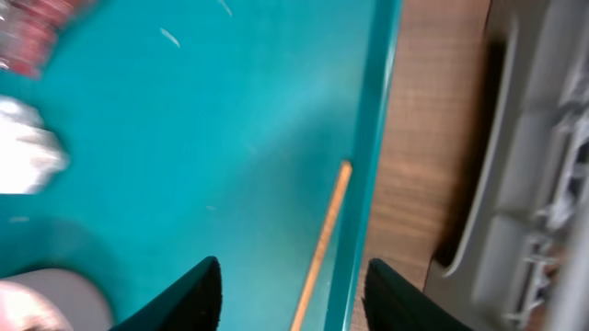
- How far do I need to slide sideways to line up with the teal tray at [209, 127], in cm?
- 6.3 centimetres left
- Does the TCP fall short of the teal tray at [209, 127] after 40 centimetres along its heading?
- no
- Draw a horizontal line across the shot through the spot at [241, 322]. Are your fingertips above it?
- yes
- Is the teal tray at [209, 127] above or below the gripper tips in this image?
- above
